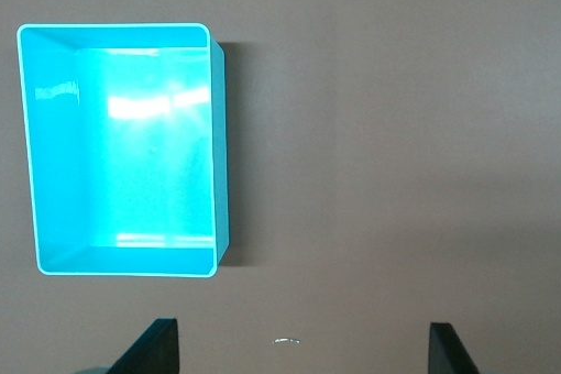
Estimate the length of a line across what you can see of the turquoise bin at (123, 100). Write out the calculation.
Actual size: about 24.8 cm
Edges: (27, 153), (225, 147)
Size in pixels = sqrt((225 - 27)^2 + (153 - 147)^2) = 198 px
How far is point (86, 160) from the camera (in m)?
0.641
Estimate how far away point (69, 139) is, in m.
0.610
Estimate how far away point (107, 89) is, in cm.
62.6
